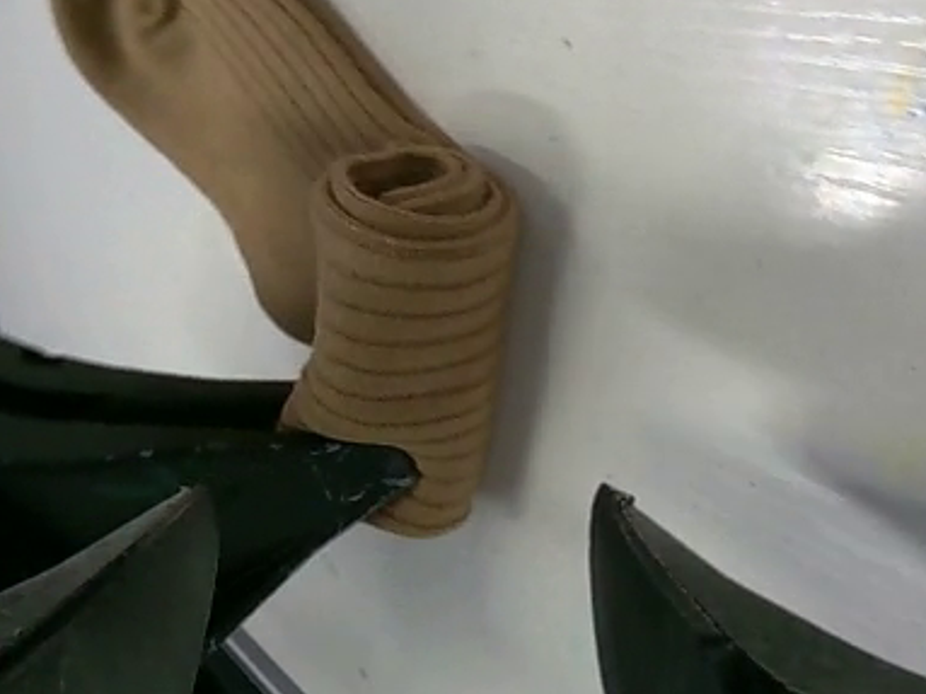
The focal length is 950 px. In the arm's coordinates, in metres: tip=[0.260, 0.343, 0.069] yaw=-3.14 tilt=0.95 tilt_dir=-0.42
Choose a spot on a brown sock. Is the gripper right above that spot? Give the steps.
Brown sock: at (373, 233)
Where the gripper would land: (647, 402)
Offset right in the picture ≈ -0.039 m
Offset up in the picture ≈ 0.029 m
Picture right, in the arm's axes = (cos(yaw), sin(yaw)) = (cos(-3.14), sin(-3.14)) = (-1.000, -0.002)
Picture up, in the arm's axes = (-sin(yaw), cos(yaw)) = (0.002, -1.000)
Move = offset right × picture right + offset up × picture up = -0.039 × (-1.000, -0.002) + 0.029 × (0.002, -1.000) = (0.039, -0.029) m
Target = tip + move = (0.260, 0.343) + (0.039, -0.029) = (0.299, 0.314) m
Length of the move = √(0.039² + (-0.029)²) = 0.049 m
Lined up (within 0.02 m)? 0.049 ≥ 0.02, so no
